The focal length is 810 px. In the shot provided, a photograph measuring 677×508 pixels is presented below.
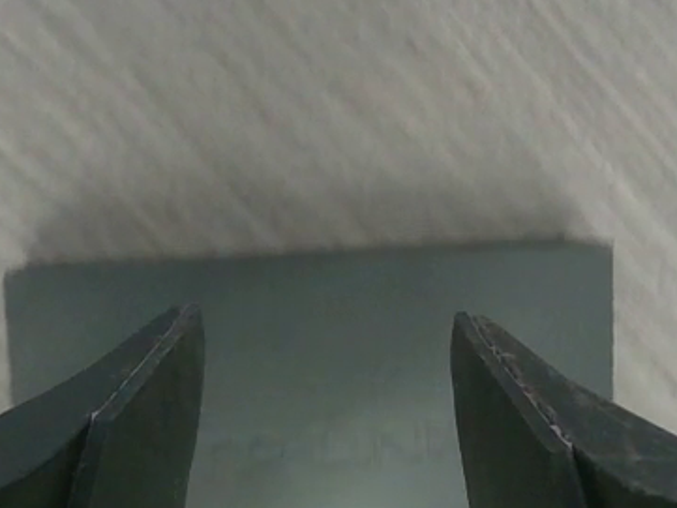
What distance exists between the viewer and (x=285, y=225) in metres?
0.229

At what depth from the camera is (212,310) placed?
201 mm

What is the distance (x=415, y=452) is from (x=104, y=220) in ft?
0.342

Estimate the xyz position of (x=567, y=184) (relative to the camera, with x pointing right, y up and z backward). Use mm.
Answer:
(69, 21, -241)

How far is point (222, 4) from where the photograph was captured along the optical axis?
221mm

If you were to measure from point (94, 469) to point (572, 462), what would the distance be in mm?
48

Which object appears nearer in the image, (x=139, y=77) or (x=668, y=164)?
(x=139, y=77)

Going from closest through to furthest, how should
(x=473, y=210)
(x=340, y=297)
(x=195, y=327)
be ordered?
(x=195, y=327)
(x=340, y=297)
(x=473, y=210)

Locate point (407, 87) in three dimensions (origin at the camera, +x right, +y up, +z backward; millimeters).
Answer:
(20, 48, -231)

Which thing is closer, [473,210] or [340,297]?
[340,297]

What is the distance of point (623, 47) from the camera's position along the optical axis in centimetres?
24.1

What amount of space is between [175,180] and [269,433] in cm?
7.3

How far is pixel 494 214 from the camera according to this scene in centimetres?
23.8

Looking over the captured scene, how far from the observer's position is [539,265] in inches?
8.48

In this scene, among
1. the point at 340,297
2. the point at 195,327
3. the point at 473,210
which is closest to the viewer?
the point at 195,327

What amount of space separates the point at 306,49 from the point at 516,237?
0.082m

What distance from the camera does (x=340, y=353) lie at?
0.206 meters

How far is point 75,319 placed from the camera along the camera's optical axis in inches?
7.72

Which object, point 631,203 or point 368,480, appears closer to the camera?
point 368,480

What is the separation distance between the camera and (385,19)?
0.229 meters

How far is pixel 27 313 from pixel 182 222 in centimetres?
4.9

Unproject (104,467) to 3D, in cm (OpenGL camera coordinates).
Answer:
(-2.5, -2.3, -8.6)

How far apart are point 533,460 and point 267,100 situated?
15.8cm
